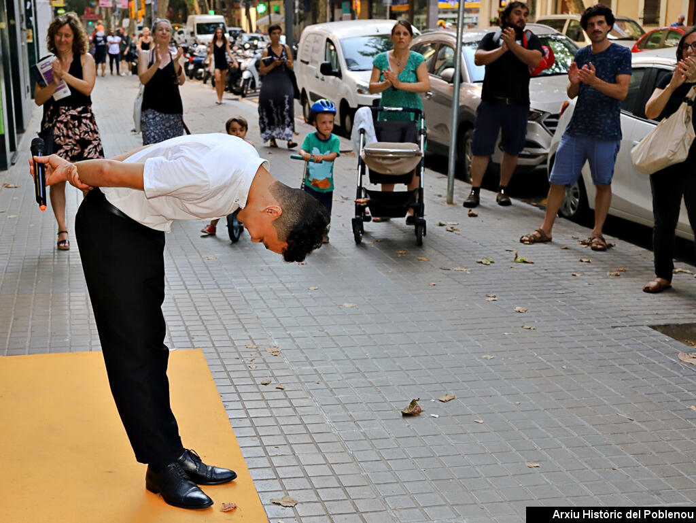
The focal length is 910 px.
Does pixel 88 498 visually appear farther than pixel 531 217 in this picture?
No

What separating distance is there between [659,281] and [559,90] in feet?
16.5

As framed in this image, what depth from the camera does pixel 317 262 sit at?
816 centimetres

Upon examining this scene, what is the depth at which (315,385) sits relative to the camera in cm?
532

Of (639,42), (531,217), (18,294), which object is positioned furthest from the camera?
(639,42)

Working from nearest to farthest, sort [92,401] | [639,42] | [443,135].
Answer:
[92,401] → [443,135] → [639,42]

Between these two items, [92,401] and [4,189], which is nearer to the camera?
[92,401]

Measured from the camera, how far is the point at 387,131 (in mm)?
9180

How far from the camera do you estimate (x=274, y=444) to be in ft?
15.0

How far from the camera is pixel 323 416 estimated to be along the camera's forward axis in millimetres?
4906

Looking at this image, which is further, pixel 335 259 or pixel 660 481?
pixel 335 259

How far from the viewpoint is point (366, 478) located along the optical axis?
423cm

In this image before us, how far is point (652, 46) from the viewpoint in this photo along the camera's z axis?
2170 centimetres

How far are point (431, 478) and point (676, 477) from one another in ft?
3.77

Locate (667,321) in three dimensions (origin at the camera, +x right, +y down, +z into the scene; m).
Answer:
(2.32, 0.43, 6.63)

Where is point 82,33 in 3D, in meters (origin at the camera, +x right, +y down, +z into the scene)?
(-2.38, -2.04, 8.20)

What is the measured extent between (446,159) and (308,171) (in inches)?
253

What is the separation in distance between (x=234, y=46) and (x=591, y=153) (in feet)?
106

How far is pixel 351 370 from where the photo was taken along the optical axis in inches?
220

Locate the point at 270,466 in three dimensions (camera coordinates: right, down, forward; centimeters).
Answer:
(-37, 97, 434)

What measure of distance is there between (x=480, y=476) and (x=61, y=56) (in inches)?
226

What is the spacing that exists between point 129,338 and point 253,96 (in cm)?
2434

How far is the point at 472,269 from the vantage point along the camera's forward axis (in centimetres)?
798
